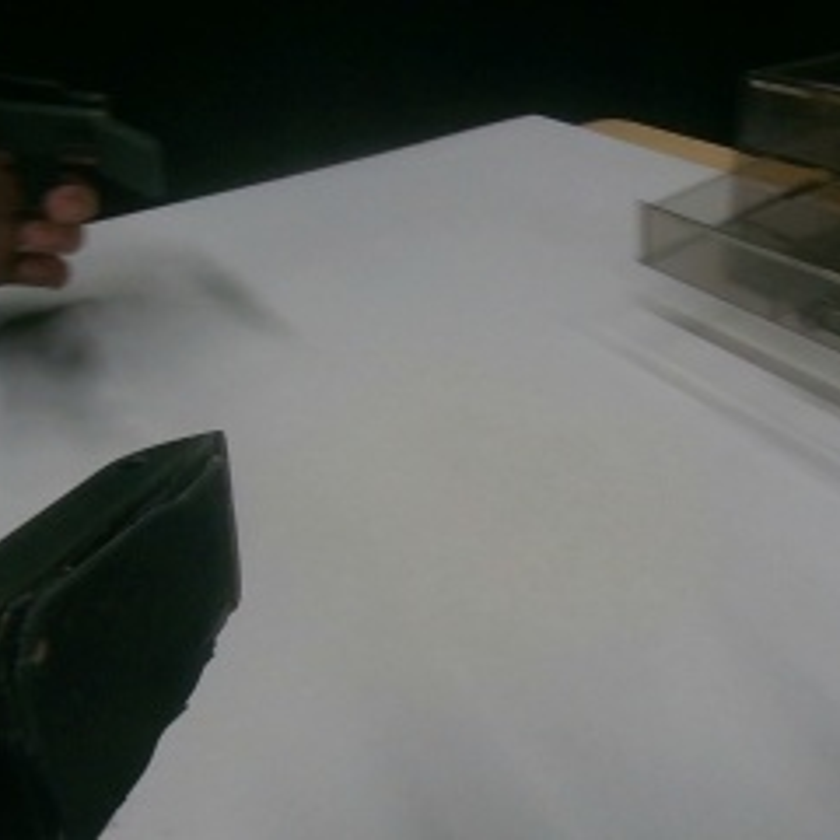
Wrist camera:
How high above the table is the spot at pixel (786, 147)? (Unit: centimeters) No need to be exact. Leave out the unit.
8

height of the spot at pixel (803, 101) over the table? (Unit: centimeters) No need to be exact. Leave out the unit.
10

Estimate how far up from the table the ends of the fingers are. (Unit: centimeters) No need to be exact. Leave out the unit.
11

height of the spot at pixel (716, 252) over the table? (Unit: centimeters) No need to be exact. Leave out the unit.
5

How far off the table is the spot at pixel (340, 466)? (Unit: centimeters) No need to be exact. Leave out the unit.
0

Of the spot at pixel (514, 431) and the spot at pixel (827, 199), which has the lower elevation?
spot at pixel (514, 431)

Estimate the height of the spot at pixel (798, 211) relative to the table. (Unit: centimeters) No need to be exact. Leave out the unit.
5

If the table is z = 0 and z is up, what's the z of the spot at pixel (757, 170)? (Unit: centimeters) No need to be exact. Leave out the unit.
6

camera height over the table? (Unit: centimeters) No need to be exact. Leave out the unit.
19

